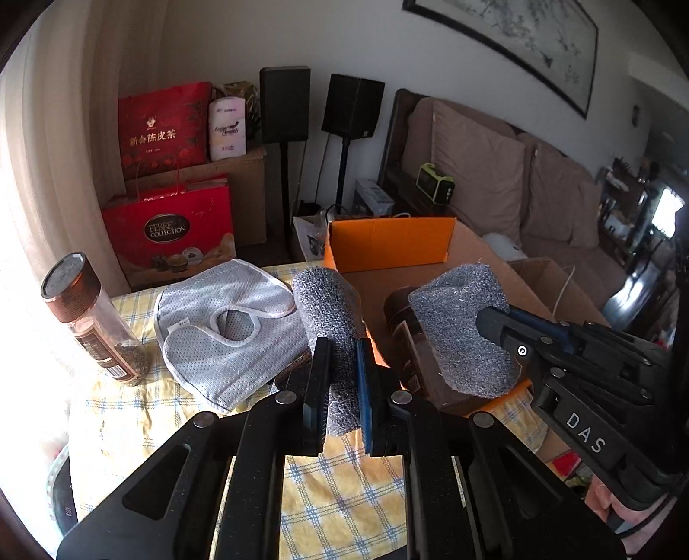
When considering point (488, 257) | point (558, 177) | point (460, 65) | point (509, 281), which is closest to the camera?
point (509, 281)

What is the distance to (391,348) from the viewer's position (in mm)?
329

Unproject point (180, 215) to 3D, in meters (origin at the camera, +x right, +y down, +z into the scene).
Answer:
(-0.362, -0.142, 0.499)

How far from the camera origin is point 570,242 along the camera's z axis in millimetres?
1224

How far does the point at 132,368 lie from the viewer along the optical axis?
220 millimetres

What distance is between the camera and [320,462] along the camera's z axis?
21.4cm

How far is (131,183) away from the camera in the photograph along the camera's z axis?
0.455 m

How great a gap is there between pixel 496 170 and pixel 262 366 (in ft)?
3.545

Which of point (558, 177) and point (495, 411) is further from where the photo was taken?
point (558, 177)

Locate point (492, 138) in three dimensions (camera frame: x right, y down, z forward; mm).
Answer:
(614, -581, 865)

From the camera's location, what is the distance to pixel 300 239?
2.273 feet

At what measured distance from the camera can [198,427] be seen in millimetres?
61

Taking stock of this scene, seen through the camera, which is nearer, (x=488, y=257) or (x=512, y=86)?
(x=488, y=257)

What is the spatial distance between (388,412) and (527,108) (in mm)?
1711

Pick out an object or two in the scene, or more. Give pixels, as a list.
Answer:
- upright jar (91, 321)
- mesh cloth (222, 332)

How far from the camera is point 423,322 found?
17.5 cm

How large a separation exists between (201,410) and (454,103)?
1.205 metres

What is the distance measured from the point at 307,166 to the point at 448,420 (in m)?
1.034
